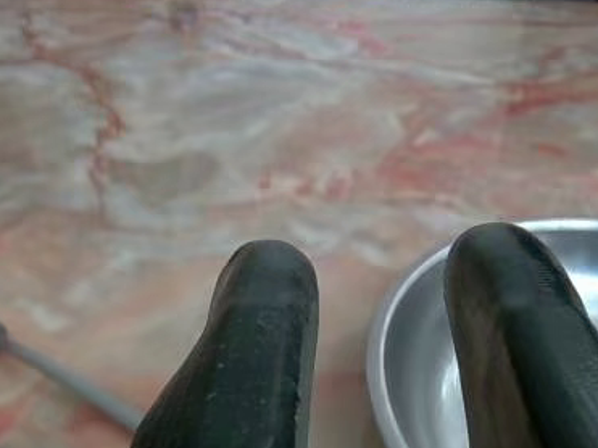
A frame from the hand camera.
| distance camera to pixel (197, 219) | 0.345 metres |
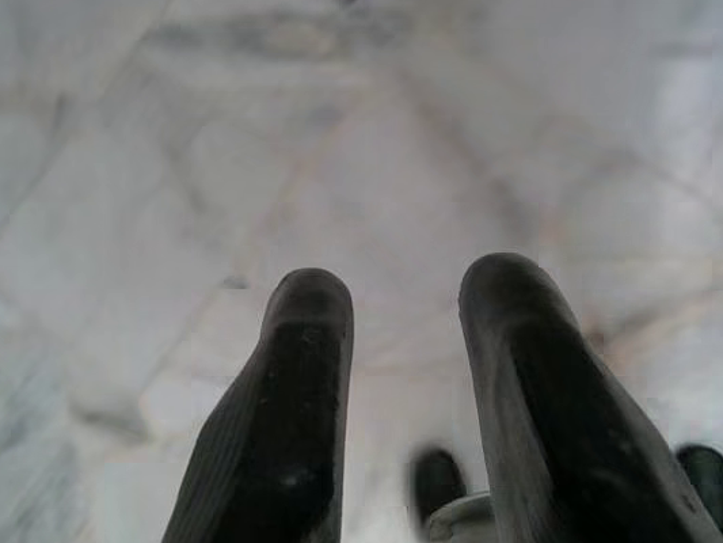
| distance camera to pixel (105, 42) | 0.832 metres |
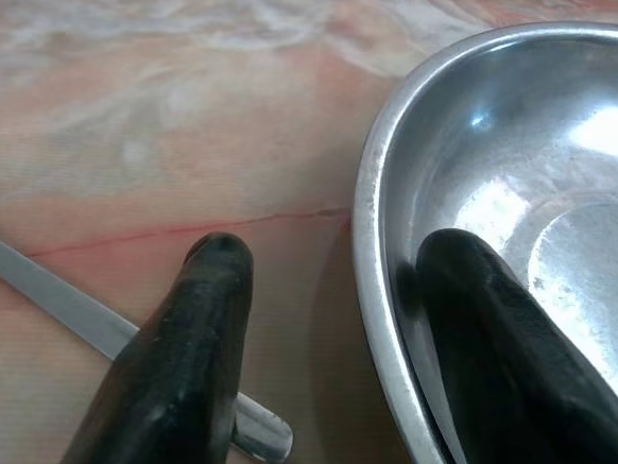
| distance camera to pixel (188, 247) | 0.114 metres |
